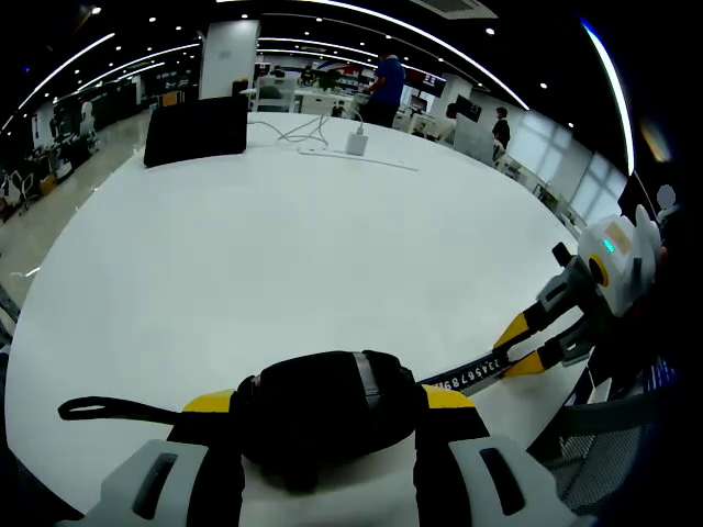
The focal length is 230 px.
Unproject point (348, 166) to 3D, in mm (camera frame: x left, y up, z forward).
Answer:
(-23, 225, 433)

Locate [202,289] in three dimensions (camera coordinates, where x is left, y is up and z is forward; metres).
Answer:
(0.117, -0.010, 0.180)

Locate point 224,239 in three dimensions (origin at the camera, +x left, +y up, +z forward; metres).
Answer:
(0.120, 0.040, 0.226)

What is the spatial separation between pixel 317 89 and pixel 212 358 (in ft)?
12.181

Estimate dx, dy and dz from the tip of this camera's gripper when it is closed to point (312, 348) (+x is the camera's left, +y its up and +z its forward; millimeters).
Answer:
(22, 6, 53)

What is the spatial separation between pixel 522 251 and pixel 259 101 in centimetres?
299.4

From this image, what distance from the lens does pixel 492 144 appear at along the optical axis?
4.009 ft

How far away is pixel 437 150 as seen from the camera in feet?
2.850

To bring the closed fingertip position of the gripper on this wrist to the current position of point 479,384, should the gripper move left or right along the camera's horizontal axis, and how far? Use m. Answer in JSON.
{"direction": "right", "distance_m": 0.123}

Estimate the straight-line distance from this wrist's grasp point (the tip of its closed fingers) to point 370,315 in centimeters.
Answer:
9.1

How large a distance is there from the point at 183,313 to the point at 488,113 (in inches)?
264.15

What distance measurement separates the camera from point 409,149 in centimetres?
69.4

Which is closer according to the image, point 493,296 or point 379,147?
point 493,296

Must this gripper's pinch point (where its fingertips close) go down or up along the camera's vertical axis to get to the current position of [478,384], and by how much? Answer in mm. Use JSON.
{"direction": "down", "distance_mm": 36}

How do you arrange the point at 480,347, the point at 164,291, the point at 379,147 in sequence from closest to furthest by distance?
the point at 164,291 → the point at 480,347 → the point at 379,147

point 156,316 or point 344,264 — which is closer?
point 156,316

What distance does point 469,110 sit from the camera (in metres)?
2.628

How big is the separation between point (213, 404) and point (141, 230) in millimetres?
256

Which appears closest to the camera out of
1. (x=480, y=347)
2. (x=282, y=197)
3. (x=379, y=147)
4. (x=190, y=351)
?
(x=190, y=351)

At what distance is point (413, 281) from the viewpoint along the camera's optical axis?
24.1cm

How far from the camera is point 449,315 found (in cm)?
21.8

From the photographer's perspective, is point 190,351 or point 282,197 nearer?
point 190,351

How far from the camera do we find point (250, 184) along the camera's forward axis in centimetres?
31.4

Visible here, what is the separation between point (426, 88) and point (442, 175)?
138.99 inches

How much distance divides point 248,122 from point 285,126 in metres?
0.141

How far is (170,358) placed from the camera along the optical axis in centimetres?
13.3

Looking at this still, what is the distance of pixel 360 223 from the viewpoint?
0.961 ft
